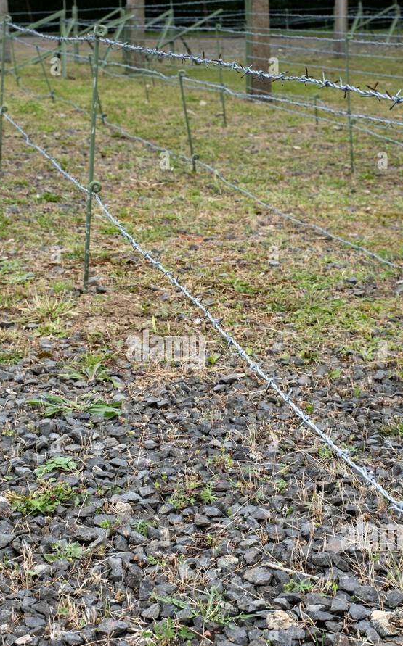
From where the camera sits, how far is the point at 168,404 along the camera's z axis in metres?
4.60

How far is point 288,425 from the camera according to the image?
4376 mm

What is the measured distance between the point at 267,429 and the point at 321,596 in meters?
1.23

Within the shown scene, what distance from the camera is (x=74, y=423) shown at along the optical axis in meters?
4.36

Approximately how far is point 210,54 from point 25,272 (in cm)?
1535

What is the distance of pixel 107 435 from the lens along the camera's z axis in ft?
14.1

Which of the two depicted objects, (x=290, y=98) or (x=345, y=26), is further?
(x=345, y=26)

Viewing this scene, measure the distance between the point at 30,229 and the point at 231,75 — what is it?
11.0m

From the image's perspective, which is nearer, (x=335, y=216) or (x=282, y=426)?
(x=282, y=426)

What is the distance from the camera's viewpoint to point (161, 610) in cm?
310

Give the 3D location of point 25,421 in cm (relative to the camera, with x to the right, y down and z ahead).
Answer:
(-79, 44, 437)

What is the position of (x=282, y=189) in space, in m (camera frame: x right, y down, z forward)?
(0.73, -1.21, 8.99)

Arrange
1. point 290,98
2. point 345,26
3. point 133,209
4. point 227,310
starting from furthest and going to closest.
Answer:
1. point 345,26
2. point 290,98
3. point 133,209
4. point 227,310

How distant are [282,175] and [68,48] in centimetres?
886

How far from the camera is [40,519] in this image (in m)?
3.61

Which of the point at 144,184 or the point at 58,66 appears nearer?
the point at 144,184

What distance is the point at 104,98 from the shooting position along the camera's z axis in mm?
13995

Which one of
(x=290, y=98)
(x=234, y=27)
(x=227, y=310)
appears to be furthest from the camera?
(x=234, y=27)

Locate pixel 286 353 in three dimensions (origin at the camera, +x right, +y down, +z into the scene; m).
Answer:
(0.45, 0.16, 5.21)

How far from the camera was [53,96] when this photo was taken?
1354cm

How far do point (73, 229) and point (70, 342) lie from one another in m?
2.33

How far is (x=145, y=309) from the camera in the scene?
227 inches

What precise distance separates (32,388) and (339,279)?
2506 millimetres
